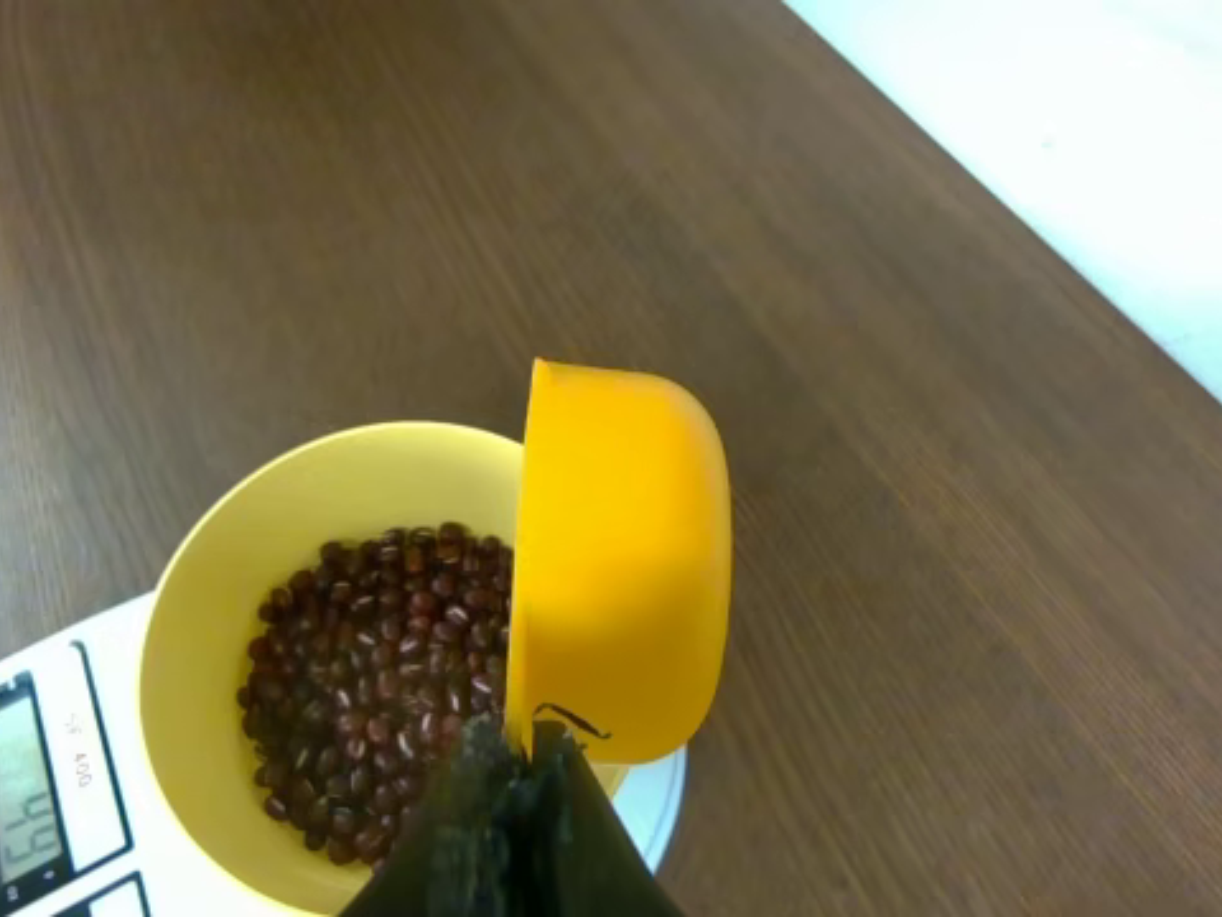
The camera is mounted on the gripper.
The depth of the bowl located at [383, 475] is 23 cm.
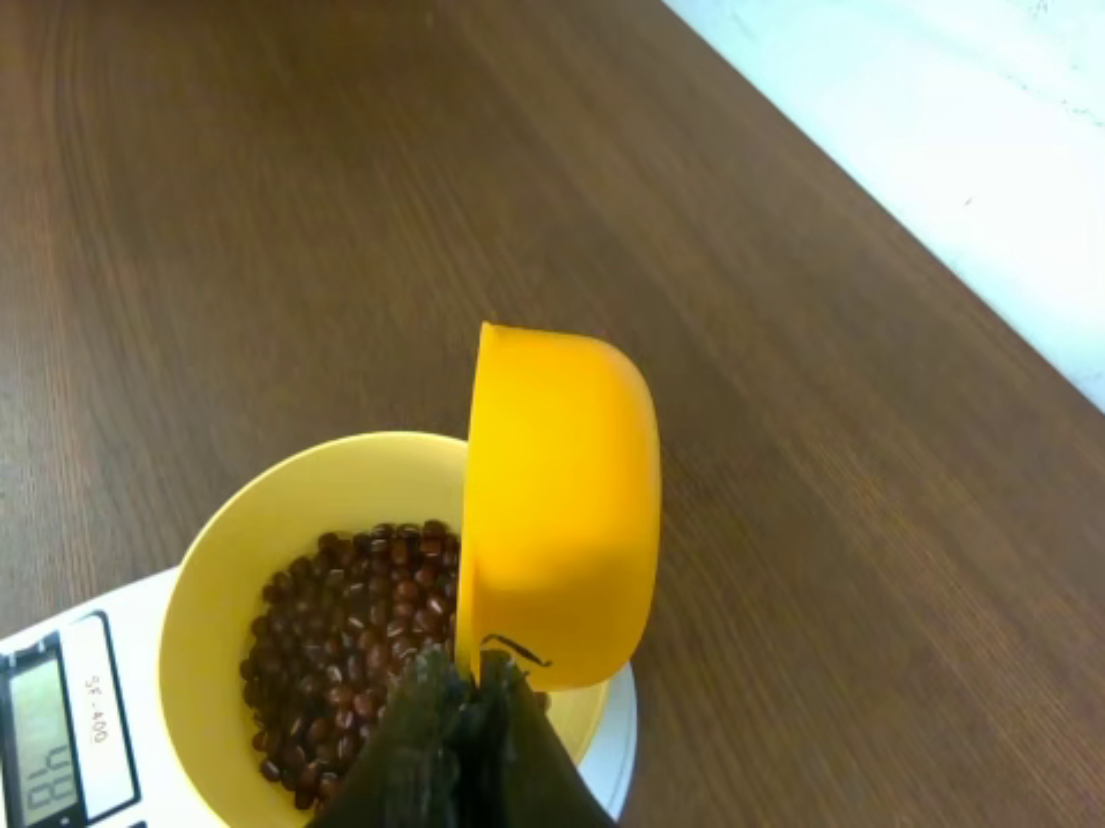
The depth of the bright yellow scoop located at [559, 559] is 11 cm.
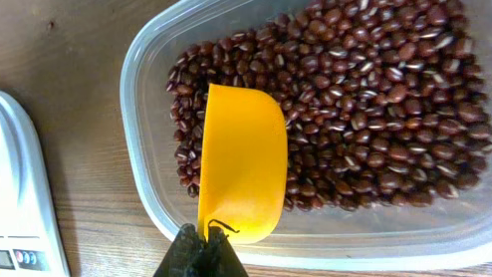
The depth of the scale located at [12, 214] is 34 cm.
